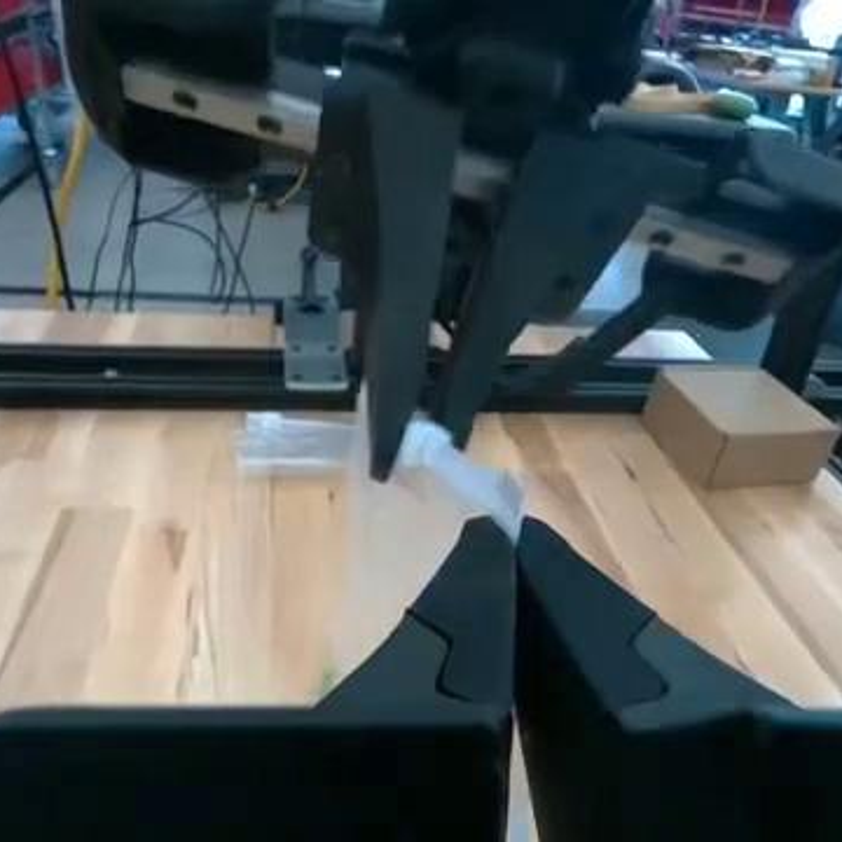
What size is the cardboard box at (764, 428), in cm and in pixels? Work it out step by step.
True size ≈ 14.4 cm
Edge pixels: (646, 428), (836, 428)
Size in the image = 836 − 646 = 190 px
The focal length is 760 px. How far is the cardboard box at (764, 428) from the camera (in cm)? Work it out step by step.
Depth = focal length × true size / size in the image = 760 × 14.4 / 190 = 57.6 cm
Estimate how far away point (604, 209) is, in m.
0.173
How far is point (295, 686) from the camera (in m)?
0.384
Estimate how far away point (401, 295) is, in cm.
15.9
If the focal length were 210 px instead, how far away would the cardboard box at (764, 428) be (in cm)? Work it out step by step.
Depth = focal length × true size / size in the image = 210 × 14.4 / 190 = 15.9 cm
